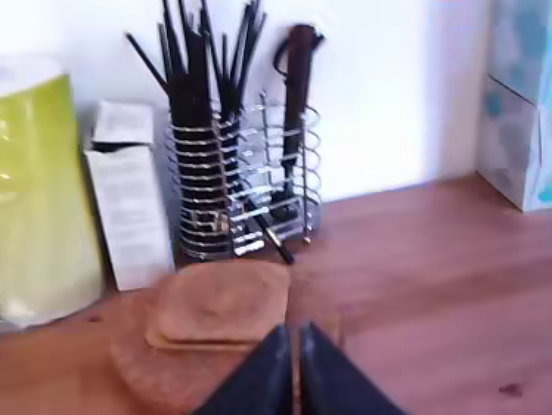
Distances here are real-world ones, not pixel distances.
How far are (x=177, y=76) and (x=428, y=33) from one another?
29.9 cm

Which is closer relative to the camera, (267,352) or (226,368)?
(267,352)

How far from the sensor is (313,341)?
0.397 feet

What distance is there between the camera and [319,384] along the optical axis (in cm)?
10.4

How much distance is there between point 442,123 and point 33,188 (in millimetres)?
464

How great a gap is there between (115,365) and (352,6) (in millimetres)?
422

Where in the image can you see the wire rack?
[235,177]

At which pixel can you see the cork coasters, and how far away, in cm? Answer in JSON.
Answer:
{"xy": [220, 310], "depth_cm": 52.5}

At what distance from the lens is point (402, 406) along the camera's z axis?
0.490 meters

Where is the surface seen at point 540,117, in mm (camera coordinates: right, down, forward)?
(267, -91, 675)

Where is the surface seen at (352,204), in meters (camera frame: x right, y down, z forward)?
(0.088, -0.003, 0.772)

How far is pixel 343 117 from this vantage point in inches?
29.15

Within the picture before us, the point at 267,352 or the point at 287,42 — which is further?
the point at 287,42

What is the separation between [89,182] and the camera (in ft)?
1.989

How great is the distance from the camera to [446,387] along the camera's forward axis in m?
0.505

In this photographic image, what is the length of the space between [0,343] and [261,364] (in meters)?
0.542

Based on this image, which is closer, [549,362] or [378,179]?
[549,362]

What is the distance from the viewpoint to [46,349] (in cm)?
57.9

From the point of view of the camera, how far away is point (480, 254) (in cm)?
66.2
